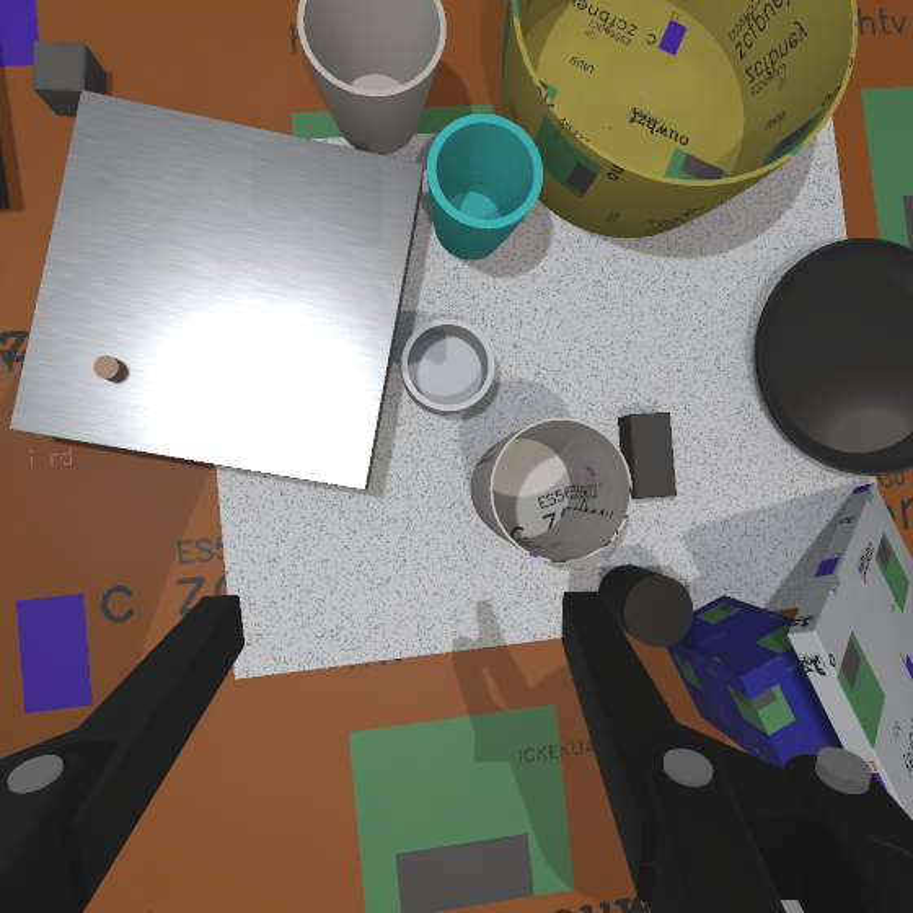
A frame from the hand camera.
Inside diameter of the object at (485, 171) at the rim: 2 inches
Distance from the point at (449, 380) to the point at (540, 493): 4 inches
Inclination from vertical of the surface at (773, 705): 90 degrees
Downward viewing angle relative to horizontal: 84 degrees
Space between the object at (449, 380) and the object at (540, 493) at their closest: 1 inch
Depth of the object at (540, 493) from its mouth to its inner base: 4 inches
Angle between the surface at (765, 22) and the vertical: 7 degrees
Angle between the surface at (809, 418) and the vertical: 90 degrees
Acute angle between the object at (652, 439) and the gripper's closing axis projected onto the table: 87 degrees
